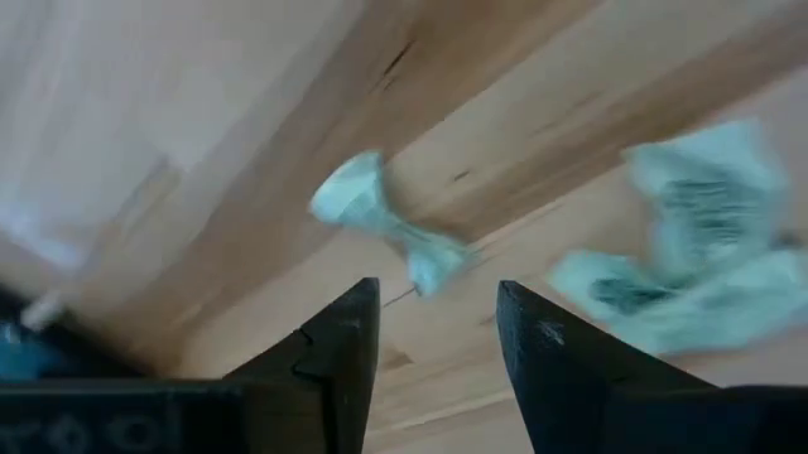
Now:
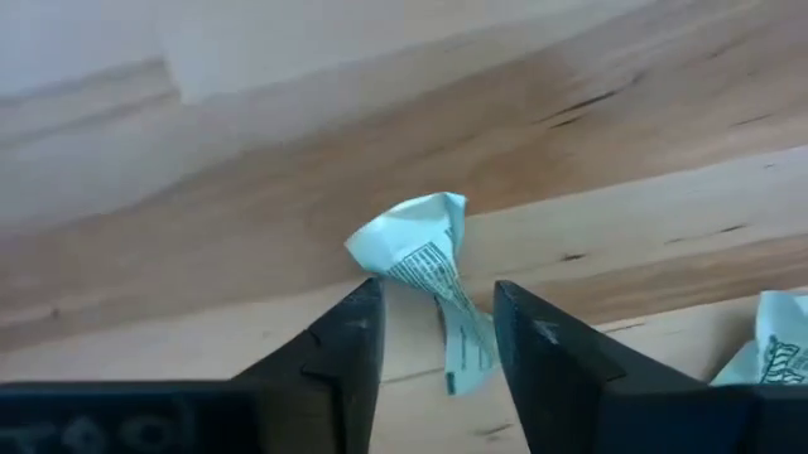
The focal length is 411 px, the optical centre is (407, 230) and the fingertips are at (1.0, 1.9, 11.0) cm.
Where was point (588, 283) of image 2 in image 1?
[486, 189]
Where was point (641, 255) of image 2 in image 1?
[519, 152]
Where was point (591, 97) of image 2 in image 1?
[393, 60]
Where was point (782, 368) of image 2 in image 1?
[705, 207]
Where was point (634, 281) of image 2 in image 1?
[526, 175]
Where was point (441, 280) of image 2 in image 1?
[374, 219]
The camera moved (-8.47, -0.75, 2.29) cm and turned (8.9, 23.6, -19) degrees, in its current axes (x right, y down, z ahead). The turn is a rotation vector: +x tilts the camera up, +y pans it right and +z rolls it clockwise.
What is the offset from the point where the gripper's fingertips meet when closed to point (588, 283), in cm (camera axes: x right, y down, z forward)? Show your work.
Same point in image 1: (486, 189)
Lens distortion: small
Without the rotation = (486, 189) rotated by (-8.9, -23.6, 19) degrees = (315, 252)
Disparity in x = 315 - 588 = -273 px
Pixels from centre = 315 - 407 = -92 px
Depth = (focal length * move right - pixels from centre * move ahead) / disparity = (411 * (-8.47) - (-92) * 2.29) / (-273) = (-3481.17 - (-210.68)) / (-273) = -3270.49 / (-273) = 12.0 cm
Right of the camera = (x - centre x) * depth / focal length = (588 - 407) * 12.0 / 411 = 5.3 cm
Down from the camera = (y - centre y) * depth / focal length = (283 - 230) * 12.0 / 411 = 1.5 cm
Offset = (right, down, depth) - fingertips = (5.3, 1.5, 12.0) - (1.0, 1.9, 11.0) = (4.3, -0.4, 1.0) cm
Would closing now pinch that exact spot? maybe
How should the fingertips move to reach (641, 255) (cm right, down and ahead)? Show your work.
Same point in image 1: (519, 152)
Lens distortion: small
Without the rotation = (519, 152) rotated by (-8.9, -23.6, 19) degrees = (357, 229)
Disparity in x = 357 - 641 = -284 px
Pixels from centre = 357 - 407 = -50 px
Depth = (focal length * move right - pixels from centre * move ahead) / disparity = (411 * (-8.47) - (-50) * 2.29) / (-284) = (-3481.17 - (-114.5)) / (-284) = -3366.67 / (-284) = 11.9 cm
Right of the camera = (x - centre x) * depth / focal length = (641 - 407) * 11.9 / 411 = 6.8 cm
Down from the camera = (y - centre y) * depth / focal length = (255 - 230) * 11.9 / 411 = 0.7 cm
Offset = (right, down, depth) - fingertips = (6.8, 0.7, 11.9) - (1.0, 1.9, 11.0) = (5.8, -1.2, 0.9) cm
Would closing now pinch that exact spot? no
